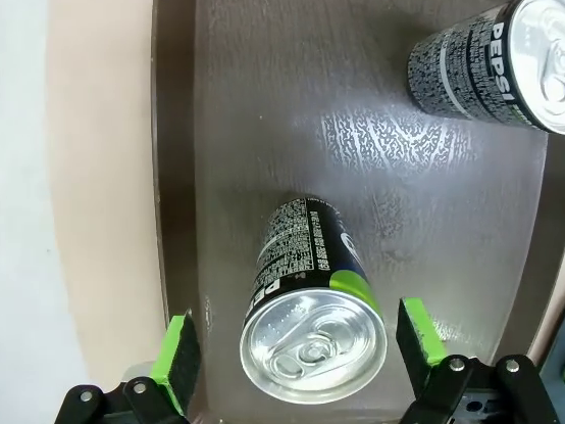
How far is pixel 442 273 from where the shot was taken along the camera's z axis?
24.6 cm

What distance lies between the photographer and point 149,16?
19.6 cm

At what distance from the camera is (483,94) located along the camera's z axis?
12.3cm

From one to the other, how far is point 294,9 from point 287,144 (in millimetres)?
81

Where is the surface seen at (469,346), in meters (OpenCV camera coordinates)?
(0.157, 0.112, 0.268)

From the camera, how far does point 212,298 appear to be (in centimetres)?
25.0

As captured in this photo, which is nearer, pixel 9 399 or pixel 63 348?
pixel 63 348

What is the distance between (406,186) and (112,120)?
7.59 inches

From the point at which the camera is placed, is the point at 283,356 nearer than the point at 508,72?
No

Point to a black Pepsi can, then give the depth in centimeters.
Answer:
(314, 307), 11.8 centimeters

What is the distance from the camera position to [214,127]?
21.5cm

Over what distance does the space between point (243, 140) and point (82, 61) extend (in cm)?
12.1

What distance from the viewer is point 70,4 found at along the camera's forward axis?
0.190m

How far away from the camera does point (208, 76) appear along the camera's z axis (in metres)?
0.205

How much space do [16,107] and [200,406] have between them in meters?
0.277

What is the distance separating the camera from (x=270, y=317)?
12.0cm

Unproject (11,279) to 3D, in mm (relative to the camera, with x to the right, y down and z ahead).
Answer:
(-230, 59, 252)

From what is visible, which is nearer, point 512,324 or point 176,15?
point 176,15
